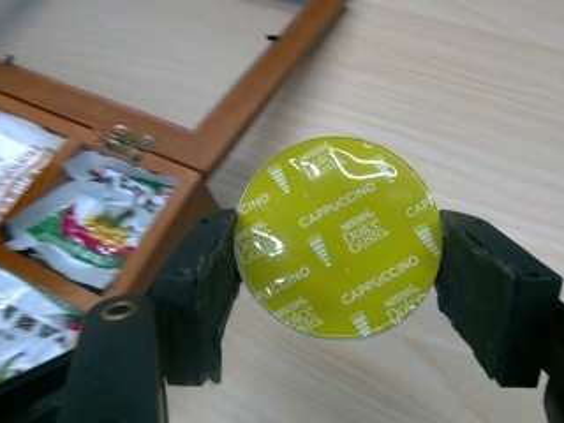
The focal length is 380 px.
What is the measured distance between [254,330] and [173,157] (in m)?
0.092

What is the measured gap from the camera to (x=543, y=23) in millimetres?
255

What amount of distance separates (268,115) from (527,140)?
0.158 metres

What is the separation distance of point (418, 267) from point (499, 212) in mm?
151

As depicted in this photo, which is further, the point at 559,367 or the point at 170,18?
the point at 170,18

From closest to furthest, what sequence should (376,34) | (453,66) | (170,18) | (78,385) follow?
1. (78,385)
2. (453,66)
3. (376,34)
4. (170,18)

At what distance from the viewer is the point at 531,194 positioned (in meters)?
0.204

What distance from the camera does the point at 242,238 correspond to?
0.086 meters

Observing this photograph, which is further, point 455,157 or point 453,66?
point 453,66

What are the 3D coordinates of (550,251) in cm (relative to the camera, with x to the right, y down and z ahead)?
(13.9, 2.1, 18.9)

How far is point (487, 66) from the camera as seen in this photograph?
0.807 feet

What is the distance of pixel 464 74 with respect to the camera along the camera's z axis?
24.5cm

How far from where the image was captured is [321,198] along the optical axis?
0.084 m

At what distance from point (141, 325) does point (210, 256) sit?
0.018m

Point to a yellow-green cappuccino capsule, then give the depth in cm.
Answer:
(337, 237), 8.2 cm

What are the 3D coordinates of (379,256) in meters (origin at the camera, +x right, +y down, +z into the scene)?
(0.021, 0.010, 0.081)

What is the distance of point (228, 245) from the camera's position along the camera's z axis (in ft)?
0.272

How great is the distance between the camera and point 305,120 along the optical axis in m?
0.243
